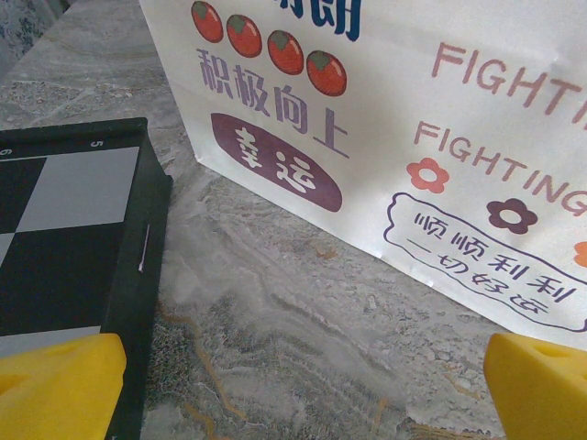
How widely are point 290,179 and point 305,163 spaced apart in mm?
19

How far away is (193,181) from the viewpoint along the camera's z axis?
199 millimetres

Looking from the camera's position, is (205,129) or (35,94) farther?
(35,94)

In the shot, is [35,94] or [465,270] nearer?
[465,270]

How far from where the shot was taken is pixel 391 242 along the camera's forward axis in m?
0.150

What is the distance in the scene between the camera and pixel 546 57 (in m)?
0.066

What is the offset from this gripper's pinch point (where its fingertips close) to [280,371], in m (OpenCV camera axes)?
(-0.008, 0.024, 0.047)

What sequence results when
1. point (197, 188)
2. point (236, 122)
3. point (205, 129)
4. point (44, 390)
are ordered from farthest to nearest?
point (197, 188) → point (205, 129) → point (236, 122) → point (44, 390)

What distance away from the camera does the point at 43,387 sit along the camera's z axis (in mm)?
67

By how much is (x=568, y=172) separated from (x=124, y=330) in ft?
0.447

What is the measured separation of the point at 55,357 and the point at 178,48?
11.6 cm

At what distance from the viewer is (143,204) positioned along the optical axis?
15.0cm

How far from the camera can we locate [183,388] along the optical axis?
0.137m

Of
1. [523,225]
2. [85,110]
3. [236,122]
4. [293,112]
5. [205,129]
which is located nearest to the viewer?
[523,225]

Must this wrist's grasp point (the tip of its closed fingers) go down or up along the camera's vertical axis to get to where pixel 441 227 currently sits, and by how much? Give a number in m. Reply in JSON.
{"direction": "up", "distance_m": 0.033}

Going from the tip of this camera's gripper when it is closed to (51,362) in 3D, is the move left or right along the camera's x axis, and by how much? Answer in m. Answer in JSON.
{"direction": "left", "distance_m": 0.053}

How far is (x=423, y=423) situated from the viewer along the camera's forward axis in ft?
0.420

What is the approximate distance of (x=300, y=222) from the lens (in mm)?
181

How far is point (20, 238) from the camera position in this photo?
130mm

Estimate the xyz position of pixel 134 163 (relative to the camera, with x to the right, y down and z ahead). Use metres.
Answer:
(-0.069, -0.024, 0.151)

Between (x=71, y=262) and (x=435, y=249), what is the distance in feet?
0.428

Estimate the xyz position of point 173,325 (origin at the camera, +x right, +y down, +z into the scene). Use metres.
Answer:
(-0.053, 0.045, 0.152)

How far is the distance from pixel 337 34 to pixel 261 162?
0.081 m

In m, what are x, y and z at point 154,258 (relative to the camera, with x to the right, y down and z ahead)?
(-0.064, 0.017, 0.159)

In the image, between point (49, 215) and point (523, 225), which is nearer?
point (523, 225)

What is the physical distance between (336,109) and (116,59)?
0.245 metres

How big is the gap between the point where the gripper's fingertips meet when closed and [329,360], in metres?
0.054
